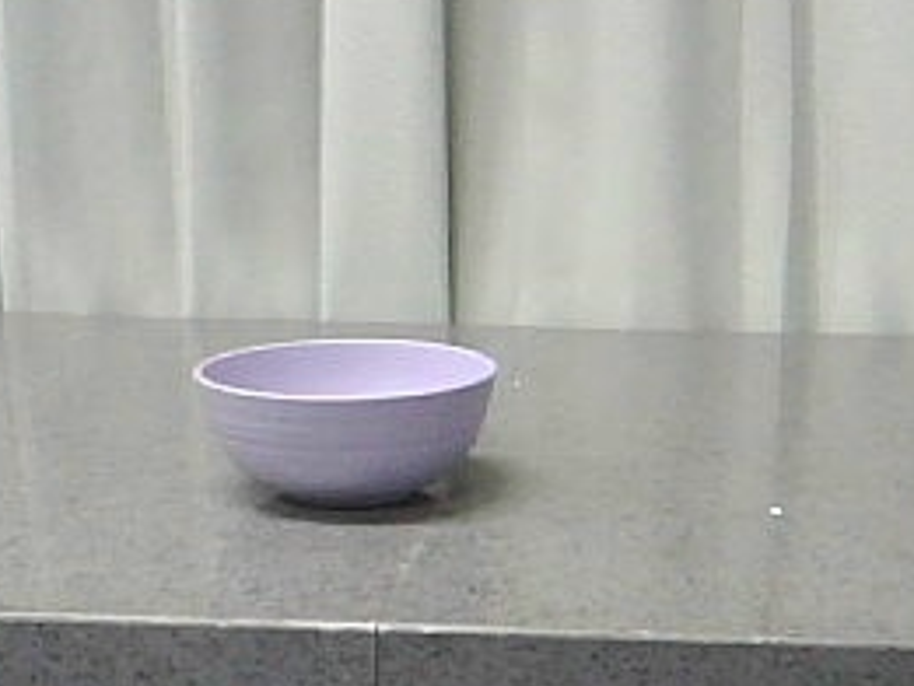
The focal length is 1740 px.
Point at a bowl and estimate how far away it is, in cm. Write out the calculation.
Position in the image: (348, 425)
Edges: (215, 423), (481, 423)
Size in pixels = 481 - 215 = 266 px
Real size ≈ 11.3 cm
Depth = focal length × real size / size in pixels = 1740 × 11.3 / 266 = 73.9 cm
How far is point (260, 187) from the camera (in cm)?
123.0
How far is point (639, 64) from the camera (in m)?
1.189
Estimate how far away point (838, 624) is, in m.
0.627
